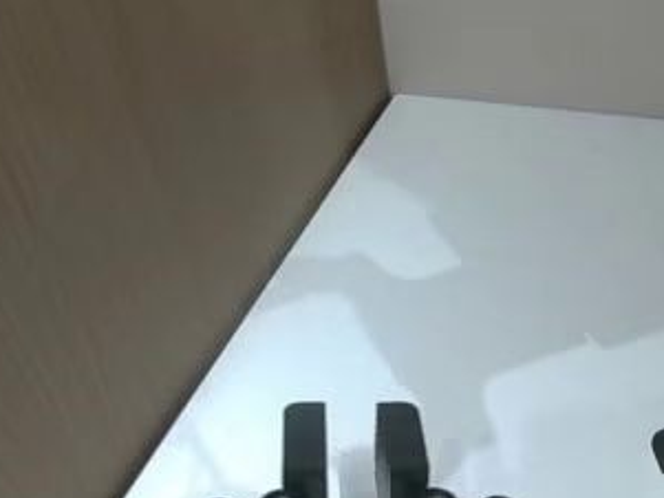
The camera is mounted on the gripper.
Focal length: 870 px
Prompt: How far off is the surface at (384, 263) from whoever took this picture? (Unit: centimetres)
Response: 57.7 cm

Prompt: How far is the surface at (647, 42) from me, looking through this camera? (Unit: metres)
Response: 0.615 m

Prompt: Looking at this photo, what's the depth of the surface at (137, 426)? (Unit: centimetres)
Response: 47.1 cm

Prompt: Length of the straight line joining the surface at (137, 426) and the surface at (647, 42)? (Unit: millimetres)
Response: 433 mm

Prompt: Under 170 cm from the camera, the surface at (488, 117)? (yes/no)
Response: yes

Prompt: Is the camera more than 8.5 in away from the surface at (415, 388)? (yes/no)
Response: yes

